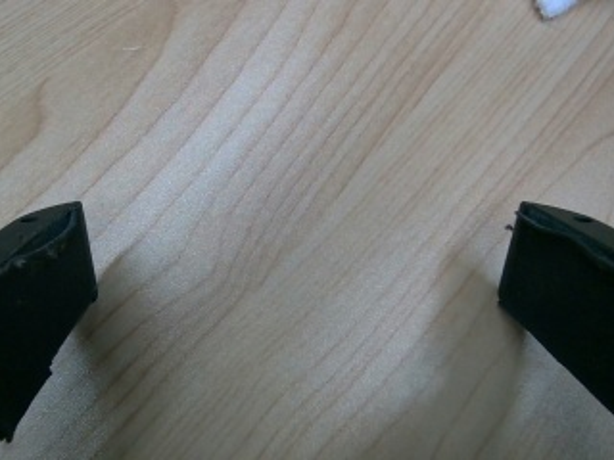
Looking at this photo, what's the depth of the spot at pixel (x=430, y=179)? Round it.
It's about 11cm away.

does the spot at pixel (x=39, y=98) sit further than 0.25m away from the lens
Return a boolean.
False

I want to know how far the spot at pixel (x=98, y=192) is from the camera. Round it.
Depth: 10cm.

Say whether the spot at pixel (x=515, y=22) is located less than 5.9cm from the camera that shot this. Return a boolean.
False

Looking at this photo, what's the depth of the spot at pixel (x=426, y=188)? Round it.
11cm.

